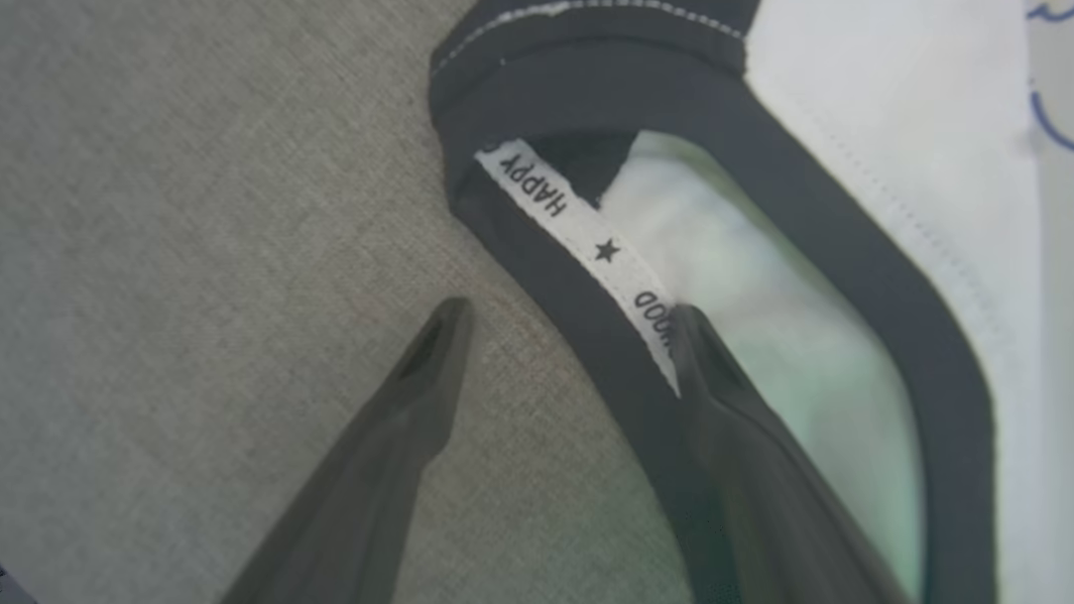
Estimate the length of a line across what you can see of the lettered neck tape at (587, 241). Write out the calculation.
Real size ≈ 5.0 cm
Opposite edges: (503, 143), (671, 340)
Apparent size = √((671 − 503)² + (340 − 143)²) = 259 px
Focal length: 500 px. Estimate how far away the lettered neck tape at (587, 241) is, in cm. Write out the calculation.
Depth = focal length × real size ÷ apparent size = 500 × 5.0 ÷ 259 = 9.7 cm
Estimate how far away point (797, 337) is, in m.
0.097
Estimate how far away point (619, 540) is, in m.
0.100
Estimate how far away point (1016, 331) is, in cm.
8.9
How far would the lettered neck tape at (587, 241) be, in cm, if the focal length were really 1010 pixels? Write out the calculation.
Depth = focal length × real size ÷ apparent size = 1010 × 5.0 ÷ 259 = 19.5 cm
